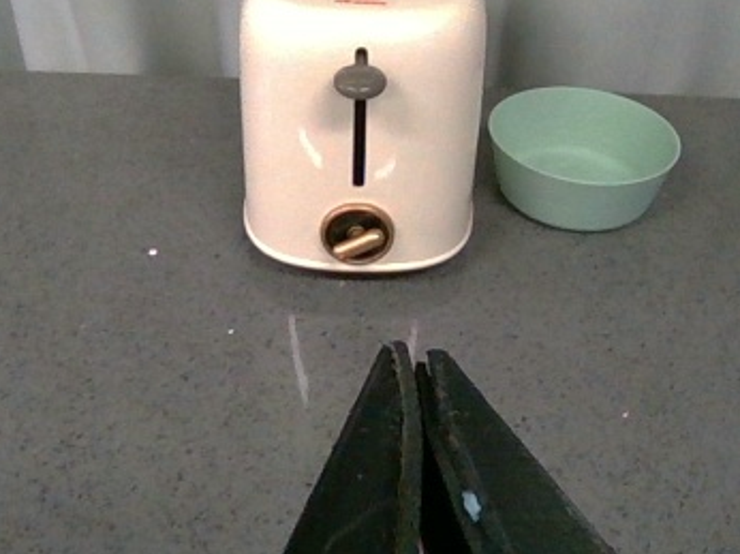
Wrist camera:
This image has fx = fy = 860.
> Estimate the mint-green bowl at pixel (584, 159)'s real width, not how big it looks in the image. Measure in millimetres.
roughly 114 millimetres
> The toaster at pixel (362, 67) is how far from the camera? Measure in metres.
Its depth is about 0.396 metres.
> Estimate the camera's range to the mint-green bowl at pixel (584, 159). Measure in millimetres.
Roughly 597 millimetres.
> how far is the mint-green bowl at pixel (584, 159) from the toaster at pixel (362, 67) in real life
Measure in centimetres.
I get 26.1 centimetres.
